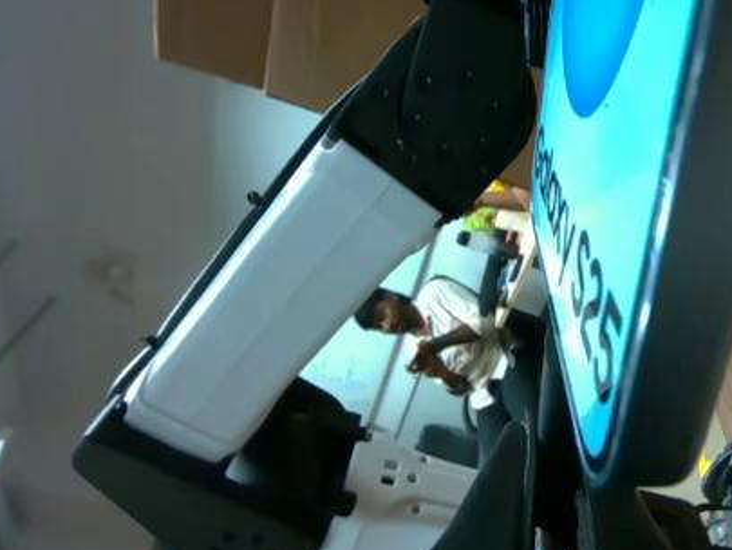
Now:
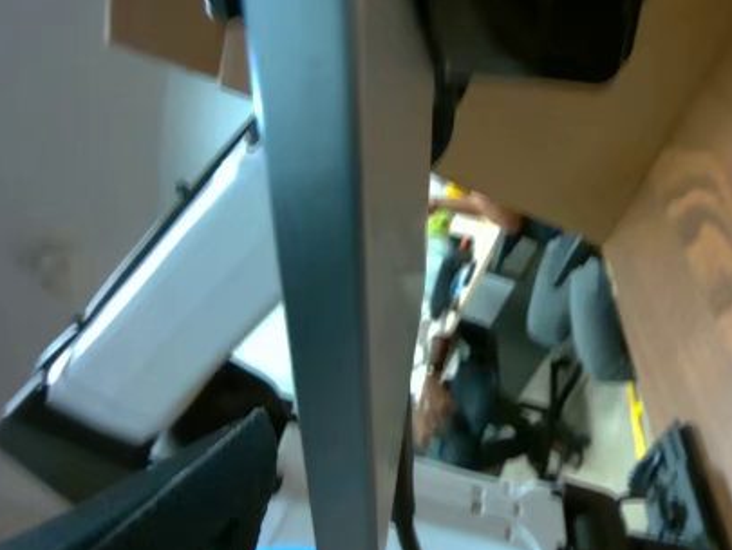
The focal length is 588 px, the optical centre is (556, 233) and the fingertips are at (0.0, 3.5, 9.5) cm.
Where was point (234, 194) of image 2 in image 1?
[309, 194]
